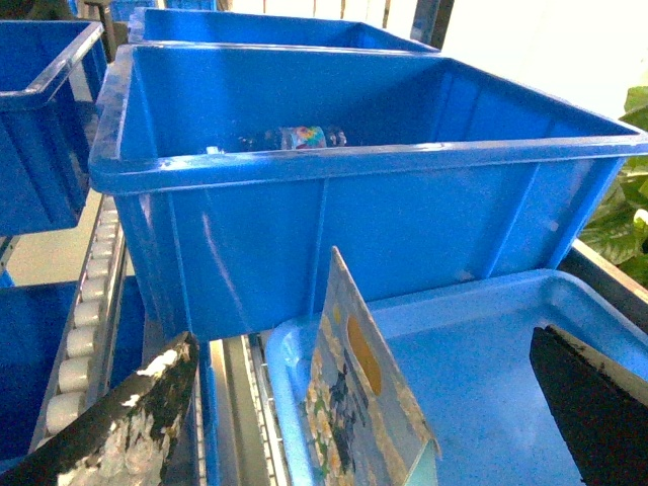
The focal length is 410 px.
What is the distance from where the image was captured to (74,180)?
513 millimetres

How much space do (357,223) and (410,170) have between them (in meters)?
0.055

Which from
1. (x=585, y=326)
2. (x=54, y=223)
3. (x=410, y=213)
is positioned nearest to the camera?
(x=410, y=213)

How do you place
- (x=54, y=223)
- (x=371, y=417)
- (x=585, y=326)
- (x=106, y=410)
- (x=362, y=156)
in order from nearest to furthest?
(x=106, y=410)
(x=371, y=417)
(x=362, y=156)
(x=585, y=326)
(x=54, y=223)

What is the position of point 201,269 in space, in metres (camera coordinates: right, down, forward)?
(-0.091, 0.011, 0.288)

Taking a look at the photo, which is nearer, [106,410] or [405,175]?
[106,410]

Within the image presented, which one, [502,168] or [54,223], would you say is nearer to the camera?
[502,168]

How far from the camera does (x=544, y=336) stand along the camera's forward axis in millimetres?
97

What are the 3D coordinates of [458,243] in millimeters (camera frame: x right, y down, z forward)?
(116, -10, 380)

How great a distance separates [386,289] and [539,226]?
172mm

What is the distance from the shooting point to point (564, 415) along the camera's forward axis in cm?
9.0

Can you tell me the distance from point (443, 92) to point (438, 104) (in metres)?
0.020

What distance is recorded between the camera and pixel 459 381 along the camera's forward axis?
0.354 meters

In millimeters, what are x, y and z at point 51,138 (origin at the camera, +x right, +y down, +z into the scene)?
(-308, -127, 449)

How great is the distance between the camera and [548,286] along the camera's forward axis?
0.438m

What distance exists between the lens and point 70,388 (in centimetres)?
33.5

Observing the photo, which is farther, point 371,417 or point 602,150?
point 602,150

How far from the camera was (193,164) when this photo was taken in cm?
23.6

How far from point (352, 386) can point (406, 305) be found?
17.3 centimetres

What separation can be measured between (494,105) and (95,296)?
537 mm

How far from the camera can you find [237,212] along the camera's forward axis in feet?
0.881

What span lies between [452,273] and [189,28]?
661 mm

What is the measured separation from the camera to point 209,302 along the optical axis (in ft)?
1.015
